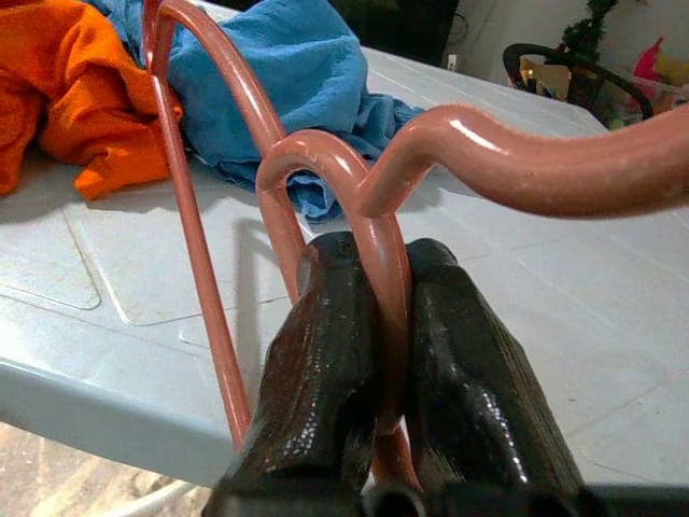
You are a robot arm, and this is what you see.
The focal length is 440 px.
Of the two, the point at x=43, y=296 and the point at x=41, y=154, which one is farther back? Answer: The point at x=41, y=154
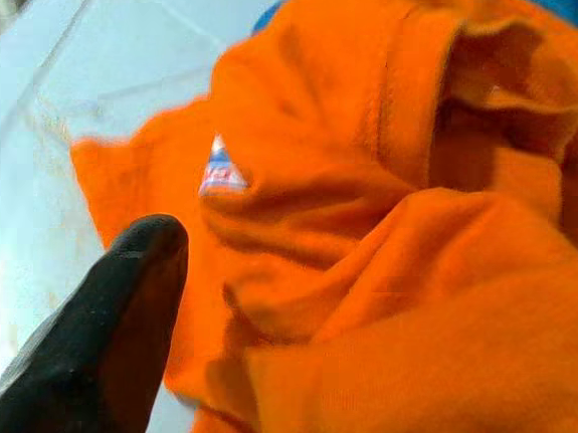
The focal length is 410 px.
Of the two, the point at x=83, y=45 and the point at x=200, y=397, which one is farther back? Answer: The point at x=83, y=45
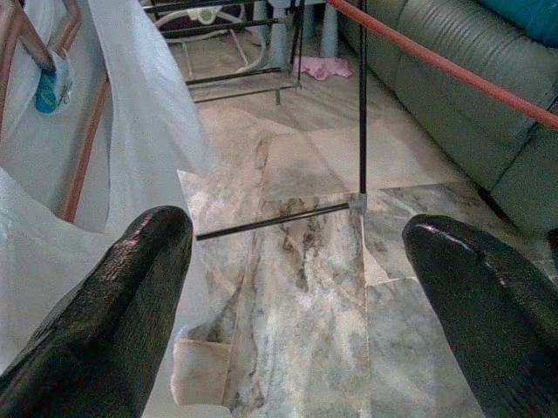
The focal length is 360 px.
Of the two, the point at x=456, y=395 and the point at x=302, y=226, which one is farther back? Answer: The point at x=302, y=226
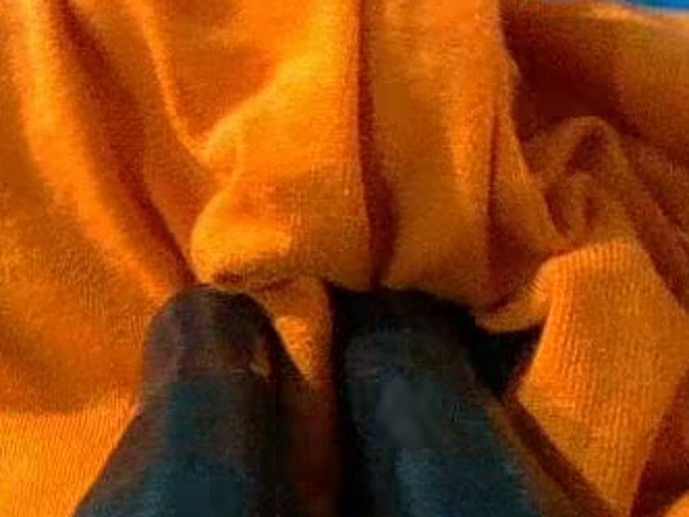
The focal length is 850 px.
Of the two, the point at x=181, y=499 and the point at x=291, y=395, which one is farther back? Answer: The point at x=291, y=395
